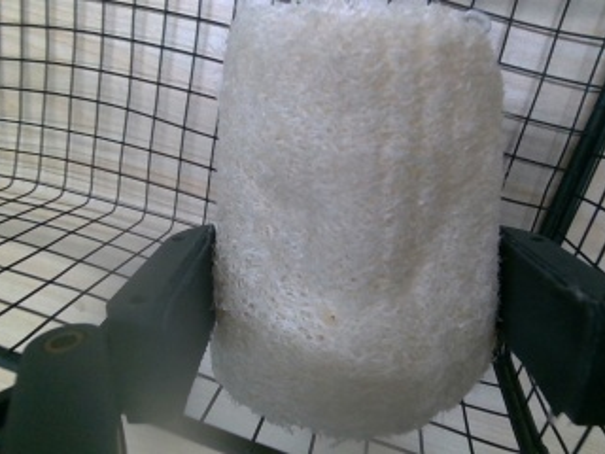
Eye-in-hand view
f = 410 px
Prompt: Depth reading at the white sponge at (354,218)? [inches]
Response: 2.7in.

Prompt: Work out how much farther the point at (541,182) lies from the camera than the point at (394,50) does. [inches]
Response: 2.6in.

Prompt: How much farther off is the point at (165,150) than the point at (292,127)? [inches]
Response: 3.8in.

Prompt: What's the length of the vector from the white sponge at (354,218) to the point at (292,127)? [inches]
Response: 0.7in.

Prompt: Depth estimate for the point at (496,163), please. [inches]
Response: 3.0in.

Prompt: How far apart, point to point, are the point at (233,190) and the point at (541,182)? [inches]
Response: 4.2in.

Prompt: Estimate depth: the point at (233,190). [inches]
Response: 3.1in.

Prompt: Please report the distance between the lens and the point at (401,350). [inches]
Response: 2.9in.

